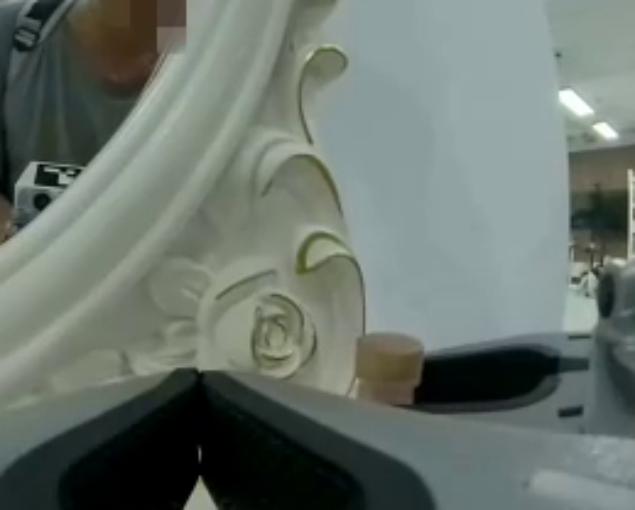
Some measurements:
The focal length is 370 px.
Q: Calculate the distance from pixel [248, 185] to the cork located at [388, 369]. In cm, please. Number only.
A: 10.6
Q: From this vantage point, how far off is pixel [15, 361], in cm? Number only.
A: 11.3
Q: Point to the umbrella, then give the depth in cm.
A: not visible
